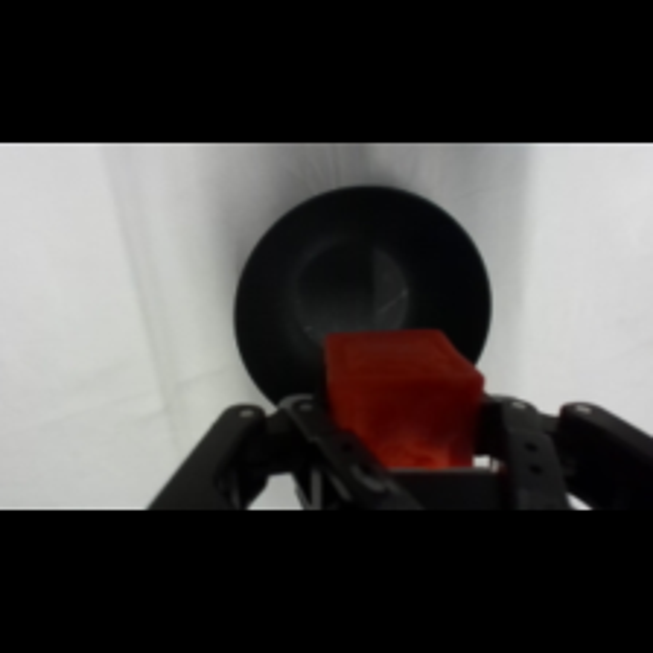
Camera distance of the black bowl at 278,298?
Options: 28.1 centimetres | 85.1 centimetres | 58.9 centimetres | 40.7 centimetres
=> 28.1 centimetres
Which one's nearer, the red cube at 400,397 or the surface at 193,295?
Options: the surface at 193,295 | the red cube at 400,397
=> the red cube at 400,397
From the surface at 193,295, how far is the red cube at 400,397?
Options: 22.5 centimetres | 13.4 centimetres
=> 22.5 centimetres
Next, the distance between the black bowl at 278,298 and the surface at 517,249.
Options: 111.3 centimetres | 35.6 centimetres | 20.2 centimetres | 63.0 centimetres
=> 20.2 centimetres
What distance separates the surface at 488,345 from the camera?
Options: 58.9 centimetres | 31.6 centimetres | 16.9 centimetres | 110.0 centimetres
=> 31.6 centimetres
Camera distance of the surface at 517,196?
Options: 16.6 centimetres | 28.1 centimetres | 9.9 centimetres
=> 28.1 centimetres
